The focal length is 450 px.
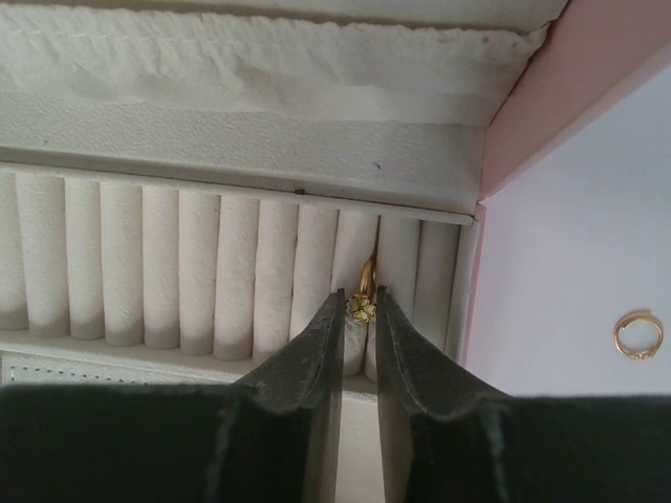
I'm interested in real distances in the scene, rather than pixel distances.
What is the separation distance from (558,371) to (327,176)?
0.16 meters

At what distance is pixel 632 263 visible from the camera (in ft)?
0.64

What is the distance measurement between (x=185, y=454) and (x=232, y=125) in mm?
113

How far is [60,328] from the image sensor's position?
16.5 centimetres

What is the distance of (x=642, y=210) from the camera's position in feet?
0.63

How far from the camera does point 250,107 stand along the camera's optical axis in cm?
12.0

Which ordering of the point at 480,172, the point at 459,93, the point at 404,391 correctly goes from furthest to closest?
1. the point at 480,172
2. the point at 459,93
3. the point at 404,391

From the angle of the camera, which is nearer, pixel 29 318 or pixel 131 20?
pixel 131 20

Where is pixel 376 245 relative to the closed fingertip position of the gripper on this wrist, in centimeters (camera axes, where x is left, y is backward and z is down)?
(-0.5, 0.4, -1.9)

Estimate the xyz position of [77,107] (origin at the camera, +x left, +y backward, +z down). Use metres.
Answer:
(0.076, -0.137, -0.042)

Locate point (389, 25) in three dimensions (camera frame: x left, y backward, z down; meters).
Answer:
(-0.010, -0.079, -0.040)

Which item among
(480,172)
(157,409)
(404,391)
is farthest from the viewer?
(480,172)

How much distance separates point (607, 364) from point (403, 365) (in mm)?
170

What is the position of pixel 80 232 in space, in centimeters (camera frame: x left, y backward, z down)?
(8.6, -15.8, -0.7)

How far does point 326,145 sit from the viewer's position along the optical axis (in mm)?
127

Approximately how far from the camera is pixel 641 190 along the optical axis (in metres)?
0.19

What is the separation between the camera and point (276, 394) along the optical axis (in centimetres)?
7.3

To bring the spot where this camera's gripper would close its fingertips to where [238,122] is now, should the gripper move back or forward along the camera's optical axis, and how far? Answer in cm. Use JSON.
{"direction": "back", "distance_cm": 1.9}

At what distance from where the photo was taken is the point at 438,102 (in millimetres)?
105

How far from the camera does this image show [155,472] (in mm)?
30

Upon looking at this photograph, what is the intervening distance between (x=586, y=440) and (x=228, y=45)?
0.09 m

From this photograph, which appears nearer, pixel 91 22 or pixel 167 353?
pixel 91 22

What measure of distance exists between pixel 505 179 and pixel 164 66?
3.06 inches

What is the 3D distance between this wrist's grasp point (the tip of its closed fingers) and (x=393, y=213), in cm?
3.6

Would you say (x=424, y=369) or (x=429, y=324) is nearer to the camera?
(x=424, y=369)

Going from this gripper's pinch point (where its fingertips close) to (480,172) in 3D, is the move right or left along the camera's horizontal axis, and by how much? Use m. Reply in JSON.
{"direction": "right", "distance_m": 0.032}

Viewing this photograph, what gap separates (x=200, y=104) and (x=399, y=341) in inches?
3.05
